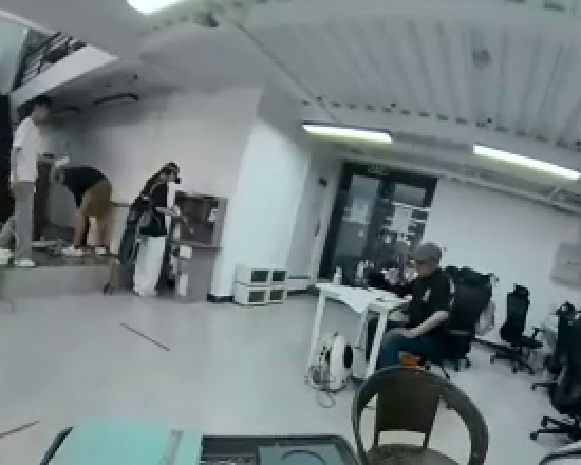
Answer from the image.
Prompt: So is the point at 406,60 further from the camera than 1 metre, would you say? Write 1 for yes and 0 for no.
Response: 1

Prompt: Which has the lower depth value, the point at 151,220 or the point at 305,356? Answer in a sentence.
Response: Looking at the point at 151,220 and the point at 305,356, what sits nearer the lens is the point at 305,356.

Prompt: Could you estimate how far the point at 391,155 is from the camera in metres? Answer in a sentence.
Response: By my estimate, the point at 391,155 is 4.81 metres from the camera.

Prompt: Is the point at 347,187 more in the foreground than the point at 465,320? Write 1 for yes and 0 for no.
Response: 0

Prompt: For this image, is the point at 239,239 less than 6 metres away from the camera? Write 1 for yes and 0 for no.
Response: 1

